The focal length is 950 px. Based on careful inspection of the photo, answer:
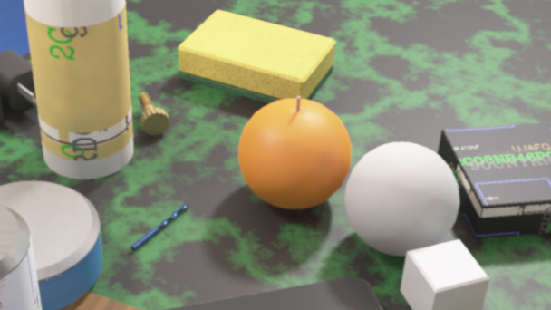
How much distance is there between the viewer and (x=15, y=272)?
0.367m

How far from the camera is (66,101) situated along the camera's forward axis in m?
0.578

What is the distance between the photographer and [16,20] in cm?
216.9

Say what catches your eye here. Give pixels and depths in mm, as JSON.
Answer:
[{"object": "box", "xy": [525, 177], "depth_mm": 594}, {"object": "sponge", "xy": [256, 58], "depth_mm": 690}, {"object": "ball", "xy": [401, 198], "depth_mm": 529}, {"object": "block", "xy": [444, 285], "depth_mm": 507}]

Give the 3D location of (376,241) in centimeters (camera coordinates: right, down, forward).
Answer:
(5.8, 5.0, 54.5)

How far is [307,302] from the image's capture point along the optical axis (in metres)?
0.525

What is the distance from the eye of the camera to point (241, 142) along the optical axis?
584 millimetres

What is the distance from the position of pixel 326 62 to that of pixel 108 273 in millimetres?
252

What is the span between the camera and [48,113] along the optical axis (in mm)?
591

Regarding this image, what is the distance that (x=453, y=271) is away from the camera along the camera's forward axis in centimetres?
51.5

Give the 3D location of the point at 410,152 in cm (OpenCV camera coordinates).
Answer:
(7.7, -0.1, 54.2)

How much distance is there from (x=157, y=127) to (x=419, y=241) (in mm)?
211

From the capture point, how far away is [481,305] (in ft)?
1.724

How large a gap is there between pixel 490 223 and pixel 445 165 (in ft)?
0.189

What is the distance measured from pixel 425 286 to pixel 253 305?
94mm
